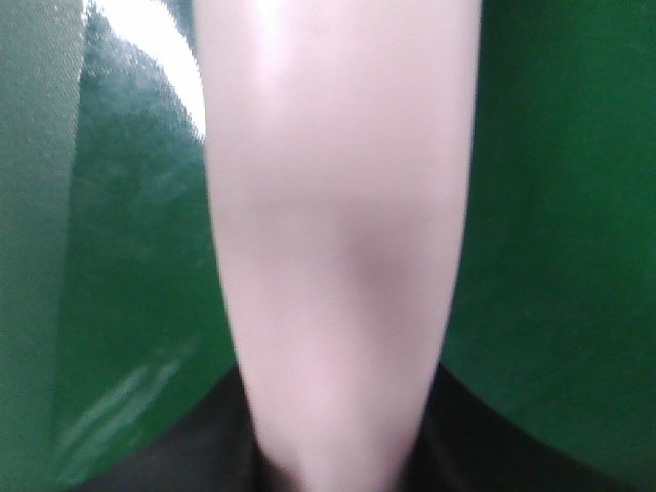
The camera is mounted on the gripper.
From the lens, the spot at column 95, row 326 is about 8.3 in away.
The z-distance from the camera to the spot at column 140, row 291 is 8.2 in.
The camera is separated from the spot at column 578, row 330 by 8.3 in.
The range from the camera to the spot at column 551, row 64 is 7.4 in.
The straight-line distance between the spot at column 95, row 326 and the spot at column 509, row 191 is 6.9 in.
